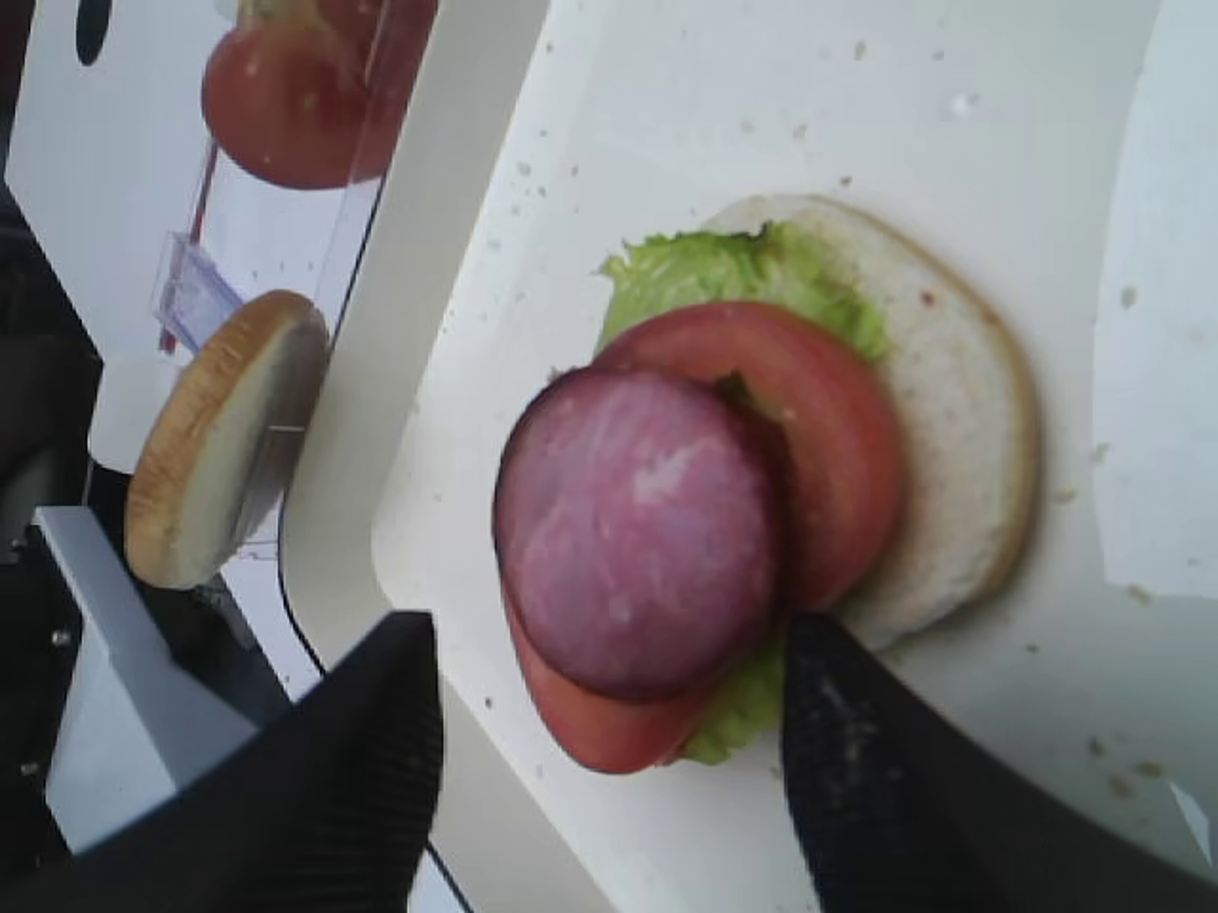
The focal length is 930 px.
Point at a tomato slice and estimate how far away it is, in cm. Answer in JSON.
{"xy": [823, 394], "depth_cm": 13.3}
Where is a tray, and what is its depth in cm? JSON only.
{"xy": [640, 115], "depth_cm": 20.6}
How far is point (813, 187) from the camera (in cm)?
17.2
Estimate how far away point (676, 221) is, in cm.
19.6
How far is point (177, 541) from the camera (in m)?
0.228
